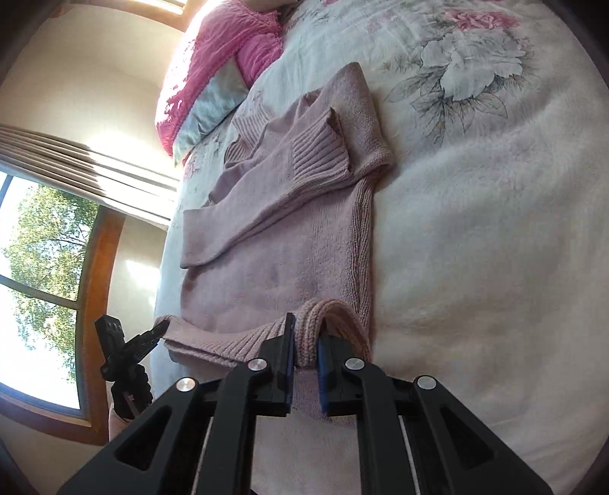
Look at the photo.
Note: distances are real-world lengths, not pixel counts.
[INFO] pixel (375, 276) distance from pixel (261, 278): 15 cm
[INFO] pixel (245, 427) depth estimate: 5 cm
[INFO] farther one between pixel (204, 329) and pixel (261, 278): pixel (204, 329)
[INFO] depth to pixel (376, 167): 20 cm
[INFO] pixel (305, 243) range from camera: 23 cm
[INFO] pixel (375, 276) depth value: 17 cm
